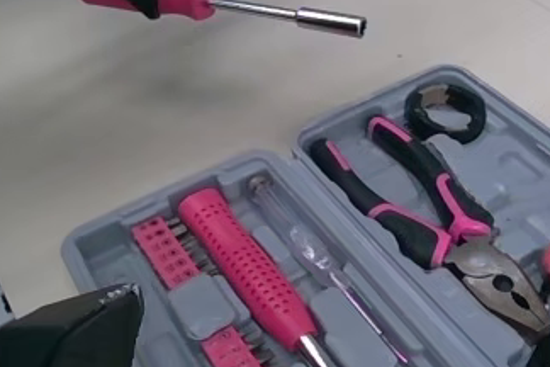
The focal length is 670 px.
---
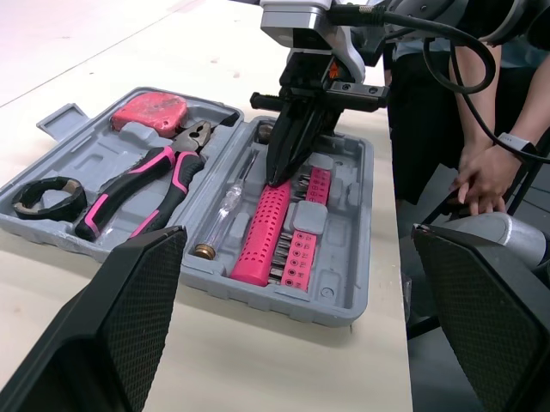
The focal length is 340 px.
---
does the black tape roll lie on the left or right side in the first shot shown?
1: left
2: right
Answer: 2
